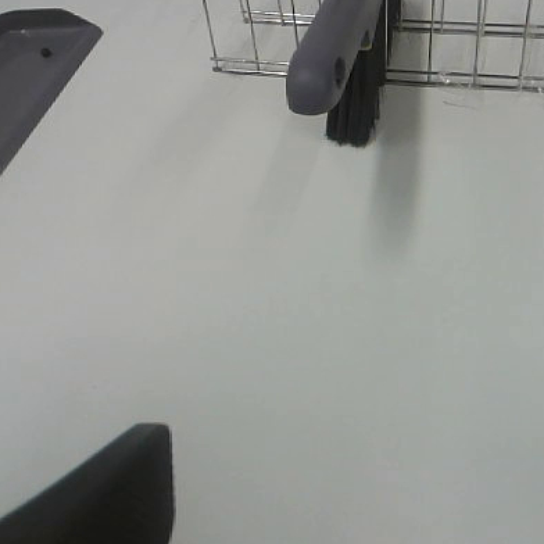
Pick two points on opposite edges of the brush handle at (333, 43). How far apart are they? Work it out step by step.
Actual span ≈ 3.0 cm
Edge pixels: (308, 30), (355, 56)
Span in pixels = √((355 - 308)² + (56 - 30)²) = 54 px
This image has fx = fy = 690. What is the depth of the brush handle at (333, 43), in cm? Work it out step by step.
Depth = focal length · actual span / span in pixels = 690 · 3.0 / 54 = 38.3 cm
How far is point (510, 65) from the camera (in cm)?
59.1
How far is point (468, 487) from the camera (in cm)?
35.8
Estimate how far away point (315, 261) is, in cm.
45.8
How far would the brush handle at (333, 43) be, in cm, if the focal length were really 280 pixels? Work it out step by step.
Depth = focal length · actual span / span in pixels = 280 · 3.0 / 54 = 15.6 cm
